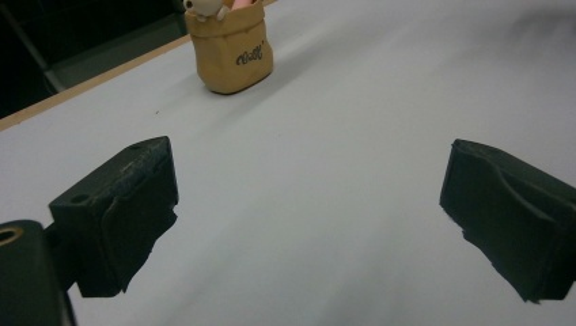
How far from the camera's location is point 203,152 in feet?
0.811

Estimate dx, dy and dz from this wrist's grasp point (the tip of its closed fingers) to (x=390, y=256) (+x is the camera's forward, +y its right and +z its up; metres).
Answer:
(0.045, 0.045, -0.047)

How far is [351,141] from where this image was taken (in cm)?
23.0

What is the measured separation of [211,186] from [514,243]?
0.602 feet

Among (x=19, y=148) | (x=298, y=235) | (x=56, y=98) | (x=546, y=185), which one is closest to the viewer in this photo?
(x=546, y=185)

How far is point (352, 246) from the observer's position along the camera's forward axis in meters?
0.164

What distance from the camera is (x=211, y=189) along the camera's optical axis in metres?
0.213

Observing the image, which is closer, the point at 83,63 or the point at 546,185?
the point at 546,185

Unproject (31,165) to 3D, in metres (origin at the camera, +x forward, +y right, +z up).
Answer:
(0.271, -0.237, -0.002)

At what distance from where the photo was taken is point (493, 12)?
1.234 feet

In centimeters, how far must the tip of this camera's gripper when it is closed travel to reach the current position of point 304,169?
10.4

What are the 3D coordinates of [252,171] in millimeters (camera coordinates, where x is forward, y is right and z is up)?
(221, -27, -6)

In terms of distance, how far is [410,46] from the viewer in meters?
0.338

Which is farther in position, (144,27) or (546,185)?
(144,27)

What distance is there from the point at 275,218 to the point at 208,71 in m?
0.186

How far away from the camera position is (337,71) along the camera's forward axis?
12.59 inches

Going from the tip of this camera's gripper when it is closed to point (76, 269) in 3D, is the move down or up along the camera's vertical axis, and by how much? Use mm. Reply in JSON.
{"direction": "down", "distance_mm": 22}

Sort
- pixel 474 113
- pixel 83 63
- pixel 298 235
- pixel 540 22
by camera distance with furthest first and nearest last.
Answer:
1. pixel 83 63
2. pixel 540 22
3. pixel 474 113
4. pixel 298 235

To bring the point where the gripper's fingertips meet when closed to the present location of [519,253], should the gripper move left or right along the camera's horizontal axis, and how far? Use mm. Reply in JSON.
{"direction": "right", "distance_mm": 42}

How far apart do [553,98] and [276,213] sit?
0.241 m

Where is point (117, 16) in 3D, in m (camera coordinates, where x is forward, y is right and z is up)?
(1.529, -0.892, 0.765)

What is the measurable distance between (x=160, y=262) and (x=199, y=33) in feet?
0.684

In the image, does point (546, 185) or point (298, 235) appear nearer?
point (546, 185)

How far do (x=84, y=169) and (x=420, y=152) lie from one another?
10.82 inches

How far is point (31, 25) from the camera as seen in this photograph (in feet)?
4.248

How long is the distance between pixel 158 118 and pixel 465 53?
32.7 cm

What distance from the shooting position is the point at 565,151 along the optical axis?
0.192 metres
